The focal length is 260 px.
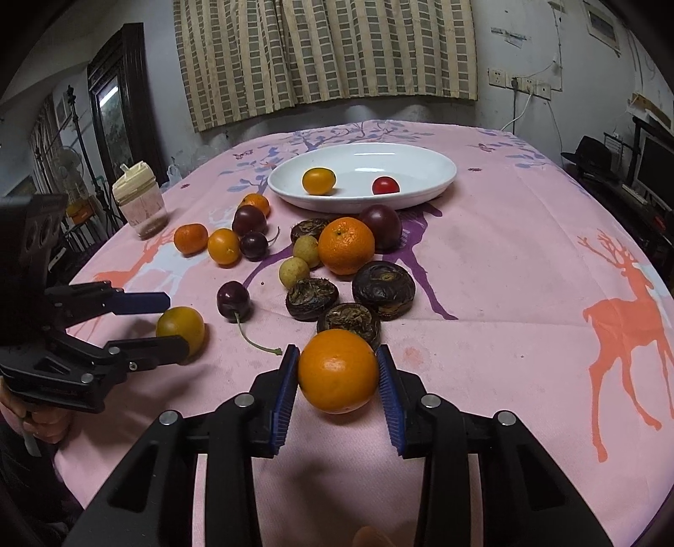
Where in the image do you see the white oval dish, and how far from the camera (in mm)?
(438, 185), 242 mm

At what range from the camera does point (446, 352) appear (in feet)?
0.463

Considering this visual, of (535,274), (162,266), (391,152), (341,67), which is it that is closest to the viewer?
(535,274)

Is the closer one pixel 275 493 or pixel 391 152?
pixel 275 493

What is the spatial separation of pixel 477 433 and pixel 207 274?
0.842 feet

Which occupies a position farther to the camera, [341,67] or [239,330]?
[341,67]

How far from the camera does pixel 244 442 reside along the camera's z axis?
0.059 metres

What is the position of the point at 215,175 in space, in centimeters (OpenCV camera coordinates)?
(-28.3, -25.5, 50.8)

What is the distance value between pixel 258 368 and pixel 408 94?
3.879 feet

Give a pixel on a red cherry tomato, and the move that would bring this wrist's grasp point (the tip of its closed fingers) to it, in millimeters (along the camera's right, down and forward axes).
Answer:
(386,185), offset (51, -147, 136)

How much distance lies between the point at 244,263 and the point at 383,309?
15.2 centimetres

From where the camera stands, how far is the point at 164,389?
0.145 m

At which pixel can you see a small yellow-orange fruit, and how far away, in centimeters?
(319,181), 29.4 centimeters

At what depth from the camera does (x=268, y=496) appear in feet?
0.303

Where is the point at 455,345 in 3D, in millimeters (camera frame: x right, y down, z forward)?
(71, 36, 144)

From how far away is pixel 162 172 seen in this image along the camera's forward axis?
123.6 centimetres

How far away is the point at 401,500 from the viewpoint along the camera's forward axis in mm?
85

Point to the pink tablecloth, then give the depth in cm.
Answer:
(506, 261), 19.2 cm

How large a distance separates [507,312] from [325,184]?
0.242 meters

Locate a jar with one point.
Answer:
(139,204)

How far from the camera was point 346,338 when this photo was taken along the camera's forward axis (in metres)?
0.111

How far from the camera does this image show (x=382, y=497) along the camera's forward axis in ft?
0.288
